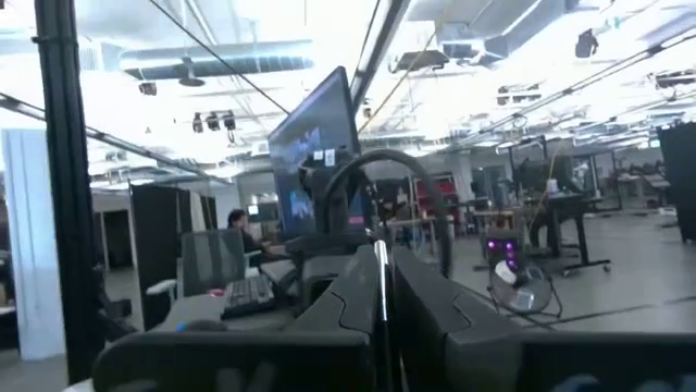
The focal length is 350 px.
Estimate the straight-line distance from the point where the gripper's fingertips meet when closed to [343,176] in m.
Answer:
0.30

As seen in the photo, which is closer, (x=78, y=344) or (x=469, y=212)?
(x=78, y=344)

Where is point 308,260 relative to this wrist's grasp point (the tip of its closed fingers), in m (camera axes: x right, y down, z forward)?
(-0.040, 0.028, 0.151)

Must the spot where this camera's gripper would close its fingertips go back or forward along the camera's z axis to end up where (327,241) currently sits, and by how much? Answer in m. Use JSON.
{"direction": "forward", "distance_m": 0.162}

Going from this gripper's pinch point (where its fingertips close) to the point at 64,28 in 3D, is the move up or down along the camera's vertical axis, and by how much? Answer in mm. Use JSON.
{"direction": "up", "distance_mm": 249}

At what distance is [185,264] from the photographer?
2.61 metres

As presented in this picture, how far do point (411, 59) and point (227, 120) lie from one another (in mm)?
2435

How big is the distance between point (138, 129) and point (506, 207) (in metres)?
4.80

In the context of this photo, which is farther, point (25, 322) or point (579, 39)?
point (579, 39)

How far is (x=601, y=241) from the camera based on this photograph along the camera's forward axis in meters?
4.82

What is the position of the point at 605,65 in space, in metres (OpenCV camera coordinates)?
(3.262, -1.669, 4.466)

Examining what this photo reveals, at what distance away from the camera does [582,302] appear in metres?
3.11

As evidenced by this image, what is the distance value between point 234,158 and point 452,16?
3.09 metres

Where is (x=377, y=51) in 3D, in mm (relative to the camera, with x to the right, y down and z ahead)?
(237, -1183, 2880)

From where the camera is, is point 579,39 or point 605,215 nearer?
point 579,39

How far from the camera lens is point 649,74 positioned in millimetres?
4552

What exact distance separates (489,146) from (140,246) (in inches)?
165.24

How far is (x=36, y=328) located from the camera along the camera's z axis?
3.29 meters

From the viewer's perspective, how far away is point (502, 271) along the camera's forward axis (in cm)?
321.1

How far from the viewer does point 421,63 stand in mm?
4051

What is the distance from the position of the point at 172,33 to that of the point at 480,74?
363.0 cm

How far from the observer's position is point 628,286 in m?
3.30

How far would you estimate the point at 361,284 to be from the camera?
0.257 ft

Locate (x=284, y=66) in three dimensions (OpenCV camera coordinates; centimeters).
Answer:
(-67.1, -135.8, 369.4)

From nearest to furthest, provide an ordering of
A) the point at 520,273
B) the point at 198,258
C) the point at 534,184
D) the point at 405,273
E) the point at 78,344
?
the point at 405,273 < the point at 78,344 < the point at 198,258 < the point at 520,273 < the point at 534,184

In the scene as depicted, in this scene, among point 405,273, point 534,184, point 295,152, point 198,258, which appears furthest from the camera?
point 534,184

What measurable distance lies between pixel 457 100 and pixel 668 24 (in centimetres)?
245.2
